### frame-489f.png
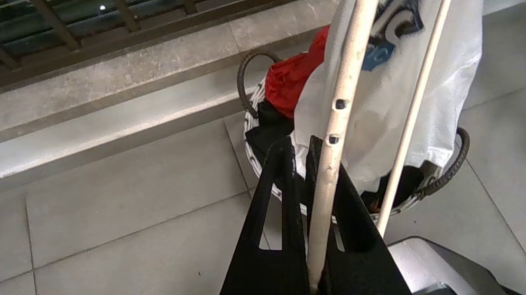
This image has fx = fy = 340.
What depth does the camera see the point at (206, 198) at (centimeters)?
94.7 centimeters.
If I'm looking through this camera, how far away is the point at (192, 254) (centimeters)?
89.7 centimeters.
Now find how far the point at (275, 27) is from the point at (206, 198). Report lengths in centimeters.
47.9 centimeters.
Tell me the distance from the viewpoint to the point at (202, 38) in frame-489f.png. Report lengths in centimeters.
80.7 centimeters.
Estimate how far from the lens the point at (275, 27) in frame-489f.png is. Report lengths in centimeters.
81.2 centimeters.
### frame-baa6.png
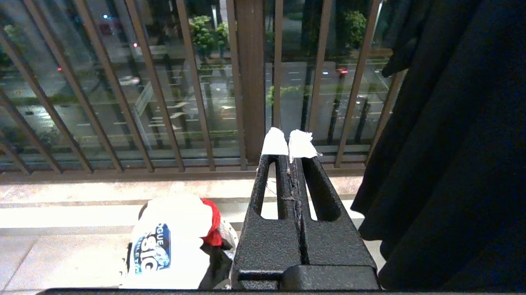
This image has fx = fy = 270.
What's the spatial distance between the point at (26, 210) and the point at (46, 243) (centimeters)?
17.5 centimeters.
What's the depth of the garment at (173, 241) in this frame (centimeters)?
77.2 centimeters.
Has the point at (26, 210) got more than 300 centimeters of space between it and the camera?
No.
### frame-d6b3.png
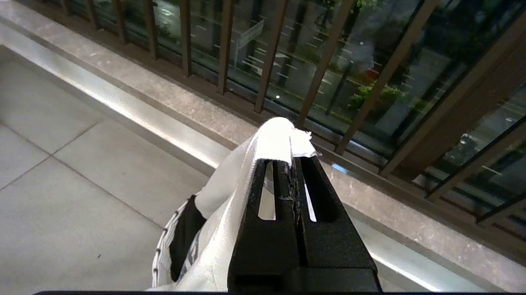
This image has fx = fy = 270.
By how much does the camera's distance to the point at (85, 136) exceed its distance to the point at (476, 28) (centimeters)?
59.5 centimeters.
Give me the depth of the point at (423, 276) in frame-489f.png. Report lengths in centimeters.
61.5 centimeters.
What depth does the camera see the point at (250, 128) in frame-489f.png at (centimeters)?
65.1 centimeters.
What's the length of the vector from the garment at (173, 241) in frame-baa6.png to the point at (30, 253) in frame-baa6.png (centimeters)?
91.2 centimeters.
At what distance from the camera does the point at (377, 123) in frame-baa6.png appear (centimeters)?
97.0 centimeters.
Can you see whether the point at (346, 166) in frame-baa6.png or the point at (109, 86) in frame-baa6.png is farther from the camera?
The point at (346, 166) in frame-baa6.png.
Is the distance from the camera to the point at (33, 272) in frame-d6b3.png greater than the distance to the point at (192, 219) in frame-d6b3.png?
Yes.
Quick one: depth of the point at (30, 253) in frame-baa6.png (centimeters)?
119.1 centimeters.
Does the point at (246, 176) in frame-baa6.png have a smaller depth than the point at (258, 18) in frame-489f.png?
No.
